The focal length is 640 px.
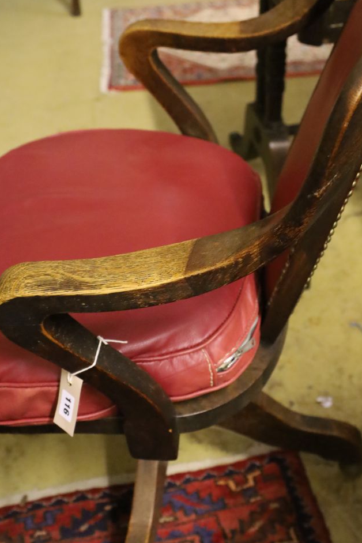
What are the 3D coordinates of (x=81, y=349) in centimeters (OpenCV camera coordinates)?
(-11, 9, 71)

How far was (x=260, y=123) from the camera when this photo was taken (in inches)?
64.7

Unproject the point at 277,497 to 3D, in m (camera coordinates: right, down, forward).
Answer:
(0.17, 0.41, 1.16)

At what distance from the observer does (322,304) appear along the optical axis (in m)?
1.50

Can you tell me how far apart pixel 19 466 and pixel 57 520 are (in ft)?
0.47

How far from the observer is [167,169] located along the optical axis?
3.34 ft

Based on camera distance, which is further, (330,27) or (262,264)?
(330,27)

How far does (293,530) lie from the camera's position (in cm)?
112

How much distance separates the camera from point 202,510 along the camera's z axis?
1150 mm

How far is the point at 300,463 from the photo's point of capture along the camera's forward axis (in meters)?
1.21

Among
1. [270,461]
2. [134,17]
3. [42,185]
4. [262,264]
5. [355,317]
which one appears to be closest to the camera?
[262,264]

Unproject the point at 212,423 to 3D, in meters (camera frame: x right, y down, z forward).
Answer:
(0.04, 0.21, 0.86)

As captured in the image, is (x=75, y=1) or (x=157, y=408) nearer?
(x=157, y=408)

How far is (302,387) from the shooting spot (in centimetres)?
133

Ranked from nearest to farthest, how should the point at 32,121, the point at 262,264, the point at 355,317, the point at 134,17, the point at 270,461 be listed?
the point at 262,264, the point at 270,461, the point at 355,317, the point at 32,121, the point at 134,17

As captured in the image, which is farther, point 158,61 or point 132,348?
point 158,61

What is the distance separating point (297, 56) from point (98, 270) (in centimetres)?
197

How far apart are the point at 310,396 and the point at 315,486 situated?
0.19 meters

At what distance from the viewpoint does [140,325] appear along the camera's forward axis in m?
0.79

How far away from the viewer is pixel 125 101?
2.23 m

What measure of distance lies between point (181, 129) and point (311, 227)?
1.74ft

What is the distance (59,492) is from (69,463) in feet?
0.20

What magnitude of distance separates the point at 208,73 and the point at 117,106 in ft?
1.22
